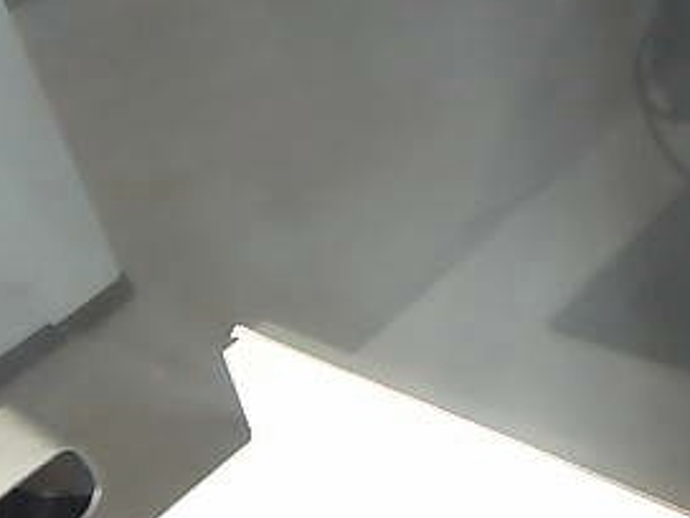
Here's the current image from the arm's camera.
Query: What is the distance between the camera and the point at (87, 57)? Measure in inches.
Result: 20.3
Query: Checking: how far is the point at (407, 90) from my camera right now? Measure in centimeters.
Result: 37.3
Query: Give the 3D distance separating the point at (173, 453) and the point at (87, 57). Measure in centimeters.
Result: 27.5
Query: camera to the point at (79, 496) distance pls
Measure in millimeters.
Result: 258
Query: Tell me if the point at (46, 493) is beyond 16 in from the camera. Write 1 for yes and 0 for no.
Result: 0
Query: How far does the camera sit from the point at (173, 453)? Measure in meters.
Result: 0.701
